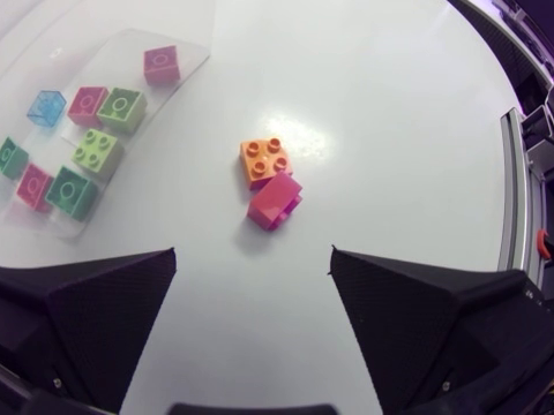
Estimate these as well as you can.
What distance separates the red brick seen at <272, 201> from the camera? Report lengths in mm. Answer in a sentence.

From the viewpoint of this photo, the red brick seen at <272, 201> is 166 millimeters away.

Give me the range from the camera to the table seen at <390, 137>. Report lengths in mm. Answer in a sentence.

The camera's distance to the table seen at <390, 137> comes out to 235 millimeters.

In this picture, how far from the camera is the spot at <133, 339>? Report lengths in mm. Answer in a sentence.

In this image, the depth of the spot at <133, 339> is roughly 66 millimeters.

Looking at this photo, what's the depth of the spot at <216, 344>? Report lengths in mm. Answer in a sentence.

Along the camera's viewing axis, the spot at <216, 344> is 164 millimeters out.

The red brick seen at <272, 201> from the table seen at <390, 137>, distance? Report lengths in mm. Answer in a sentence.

The straight-line distance between the red brick seen at <272, 201> and the table seen at <390, 137> is 149 millimeters.

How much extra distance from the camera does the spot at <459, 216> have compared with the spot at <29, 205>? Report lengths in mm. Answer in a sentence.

Depth-wise, the spot at <459, 216> exceeds the spot at <29, 205> by 90 millimeters.

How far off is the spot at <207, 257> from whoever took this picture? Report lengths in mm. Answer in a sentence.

The camera sees the spot at <207, 257> at a depth of 179 millimeters.

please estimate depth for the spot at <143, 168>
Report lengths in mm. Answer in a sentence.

The camera is separated from the spot at <143, 168> by 187 millimeters.

